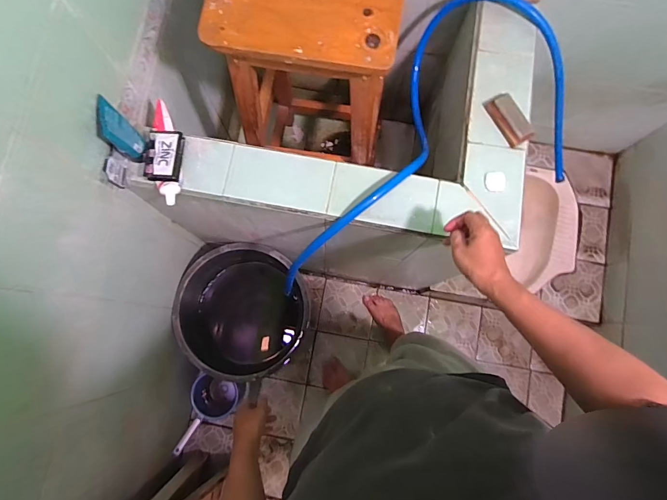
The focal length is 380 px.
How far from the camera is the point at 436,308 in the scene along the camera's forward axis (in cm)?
146.9

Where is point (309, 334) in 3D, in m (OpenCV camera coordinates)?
(-0.093, 0.327, 1.462)

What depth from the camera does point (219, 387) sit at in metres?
1.281

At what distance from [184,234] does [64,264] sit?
1.499ft

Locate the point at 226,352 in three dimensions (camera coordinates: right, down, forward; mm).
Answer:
(-530, 510, 1863)

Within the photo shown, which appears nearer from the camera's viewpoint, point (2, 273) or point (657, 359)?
point (2, 273)

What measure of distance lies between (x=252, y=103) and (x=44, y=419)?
0.683m

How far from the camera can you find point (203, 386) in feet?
3.951

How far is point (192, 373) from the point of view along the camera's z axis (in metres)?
1.245

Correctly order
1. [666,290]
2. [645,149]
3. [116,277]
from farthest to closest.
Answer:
[645,149]
[666,290]
[116,277]

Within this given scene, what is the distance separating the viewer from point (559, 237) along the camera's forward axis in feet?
4.472

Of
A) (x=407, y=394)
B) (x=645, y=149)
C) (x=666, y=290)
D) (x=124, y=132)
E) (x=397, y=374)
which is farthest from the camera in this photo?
(x=645, y=149)

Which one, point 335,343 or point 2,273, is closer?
point 2,273

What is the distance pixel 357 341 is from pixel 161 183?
986 millimetres

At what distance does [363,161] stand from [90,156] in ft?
1.730

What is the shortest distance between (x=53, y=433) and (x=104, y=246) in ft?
1.152

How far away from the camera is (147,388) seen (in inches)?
39.15

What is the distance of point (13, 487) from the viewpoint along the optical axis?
1.961 ft

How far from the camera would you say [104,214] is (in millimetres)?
695

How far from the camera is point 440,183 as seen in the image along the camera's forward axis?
2.447 ft

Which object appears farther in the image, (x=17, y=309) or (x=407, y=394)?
(x=17, y=309)

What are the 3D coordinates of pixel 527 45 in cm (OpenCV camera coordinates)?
(39.4, -41.3, 80.9)

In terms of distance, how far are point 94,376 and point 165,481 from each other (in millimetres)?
597
